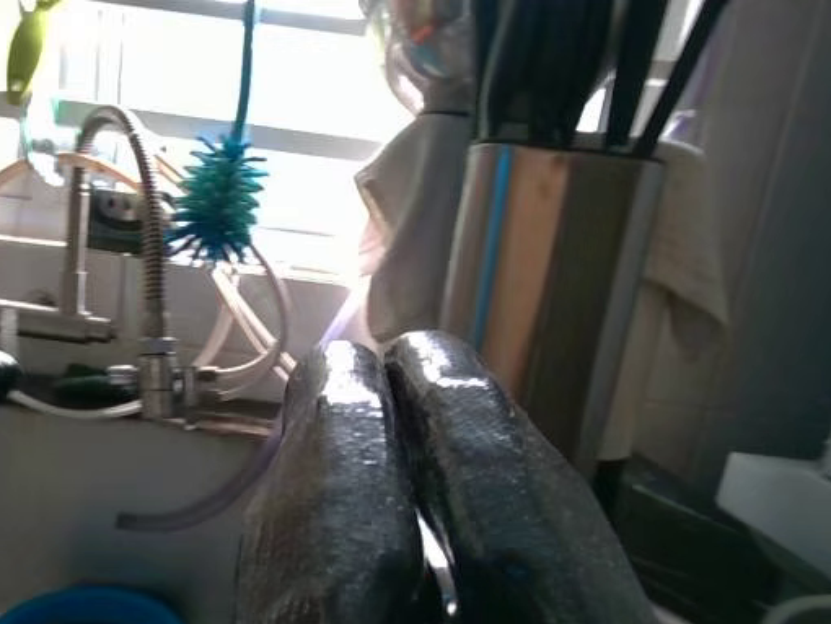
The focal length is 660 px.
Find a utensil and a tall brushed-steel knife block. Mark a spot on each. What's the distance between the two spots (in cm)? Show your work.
Utensil: pixel (639, 56), depth: about 37.4 cm
Tall brushed-steel knife block: pixel (553, 232), depth: about 35.1 cm
Offset across the image: about 12.1 cm
Depth offset = 37.4 - 35.1 = 2.3 cm
Total distance = sqrt(offset across the image^2 + depth offset^2) = sqrt(12.1^2 + 2.3^2) = 12.3 cm
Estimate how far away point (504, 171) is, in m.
0.355
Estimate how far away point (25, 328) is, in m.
0.567
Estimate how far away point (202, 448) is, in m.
0.578
